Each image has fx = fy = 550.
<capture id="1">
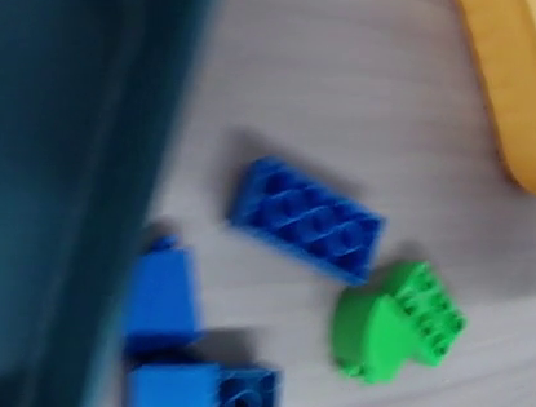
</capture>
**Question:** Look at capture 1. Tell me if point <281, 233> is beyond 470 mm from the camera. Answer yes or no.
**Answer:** no

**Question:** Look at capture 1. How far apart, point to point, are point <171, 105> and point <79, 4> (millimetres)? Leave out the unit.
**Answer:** 89

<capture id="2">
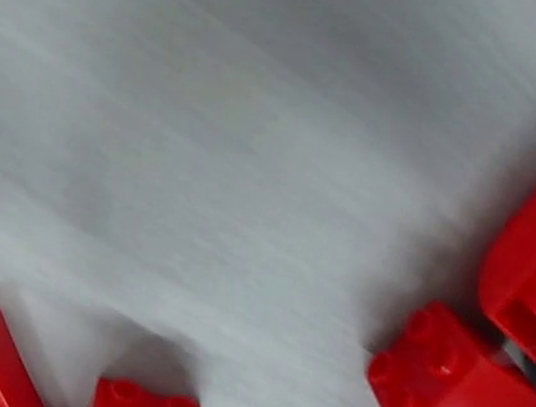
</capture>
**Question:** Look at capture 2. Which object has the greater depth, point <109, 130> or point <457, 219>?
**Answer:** point <457, 219>

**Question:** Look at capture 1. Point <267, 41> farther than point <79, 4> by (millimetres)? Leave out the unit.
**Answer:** 42

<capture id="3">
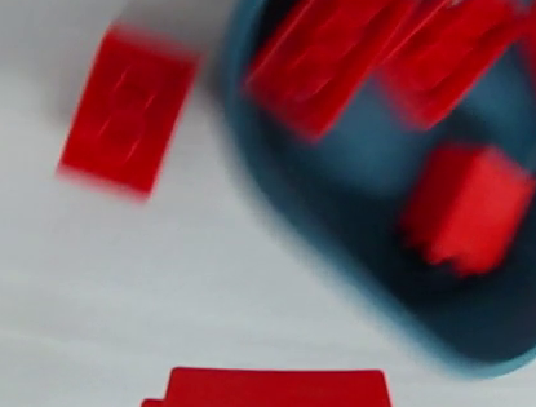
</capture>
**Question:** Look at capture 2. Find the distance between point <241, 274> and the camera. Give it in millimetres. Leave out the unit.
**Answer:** 136

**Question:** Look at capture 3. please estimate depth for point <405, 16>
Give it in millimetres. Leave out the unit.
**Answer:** 180

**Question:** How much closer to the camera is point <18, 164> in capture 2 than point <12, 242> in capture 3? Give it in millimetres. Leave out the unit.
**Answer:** 61

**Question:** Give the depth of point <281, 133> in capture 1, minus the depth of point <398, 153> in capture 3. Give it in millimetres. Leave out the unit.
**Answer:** 35

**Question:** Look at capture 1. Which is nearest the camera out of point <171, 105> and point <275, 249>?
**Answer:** point <171, 105>

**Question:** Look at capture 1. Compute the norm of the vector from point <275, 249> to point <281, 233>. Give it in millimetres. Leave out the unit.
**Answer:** 16

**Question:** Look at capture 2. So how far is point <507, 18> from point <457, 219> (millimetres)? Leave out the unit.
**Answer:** 56

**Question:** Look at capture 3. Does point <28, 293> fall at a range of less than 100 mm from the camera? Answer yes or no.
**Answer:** no

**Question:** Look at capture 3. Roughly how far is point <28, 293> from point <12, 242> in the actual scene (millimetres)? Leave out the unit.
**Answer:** 20

